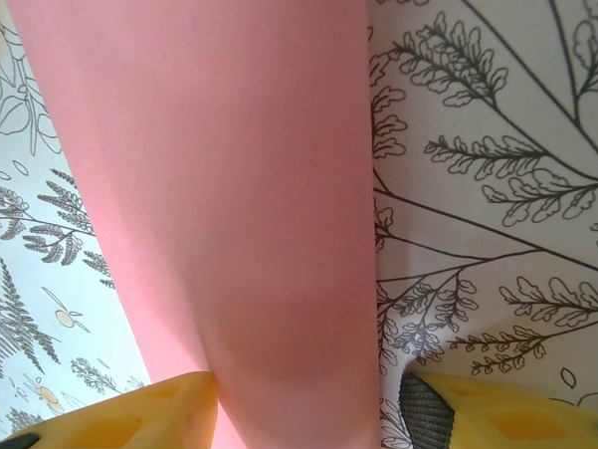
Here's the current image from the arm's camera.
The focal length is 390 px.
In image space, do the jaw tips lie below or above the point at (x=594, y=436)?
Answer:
Above.
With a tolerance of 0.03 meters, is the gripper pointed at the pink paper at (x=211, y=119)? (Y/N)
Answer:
N.
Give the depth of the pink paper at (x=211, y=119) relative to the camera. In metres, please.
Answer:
Approximately 0.071 meters.
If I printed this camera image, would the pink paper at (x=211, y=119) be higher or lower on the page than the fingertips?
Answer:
Higher.
